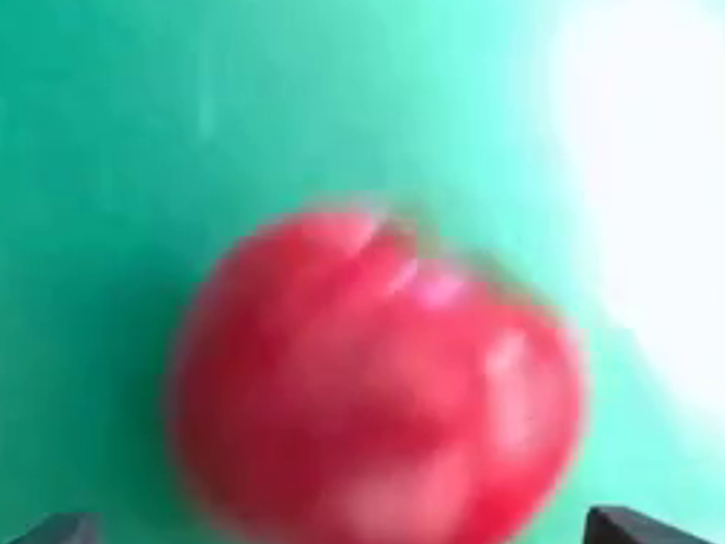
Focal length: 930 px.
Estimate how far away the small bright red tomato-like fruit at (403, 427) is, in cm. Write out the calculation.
Actual span ≈ 6.5 cm
Edge pixels: (193, 303), (538, 506)
Span in the image = sqrt((538 - 193)^2 + (506 - 303)^2) = 400 px
Distance from the camera = focal length * actual span / span in the image = 930 * 6.5 / 400 = 15.1 cm
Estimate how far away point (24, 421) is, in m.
0.172
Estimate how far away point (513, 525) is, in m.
0.151
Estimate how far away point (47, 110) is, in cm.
17.8
